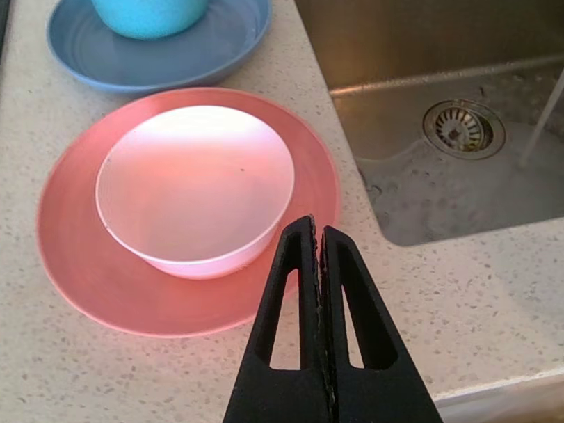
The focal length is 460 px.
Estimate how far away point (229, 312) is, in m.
0.279
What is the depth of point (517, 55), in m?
0.709
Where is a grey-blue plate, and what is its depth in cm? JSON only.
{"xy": [126, 66], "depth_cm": 40.2}
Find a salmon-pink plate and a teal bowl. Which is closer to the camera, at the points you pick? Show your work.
Salmon-pink plate: at (148, 302), depth ≈ 28.4 cm
Teal bowl: at (139, 17), depth ≈ 38.9 cm
Comparison: 28.4 < 38.9
Answer: salmon-pink plate
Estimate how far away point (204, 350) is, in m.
0.290
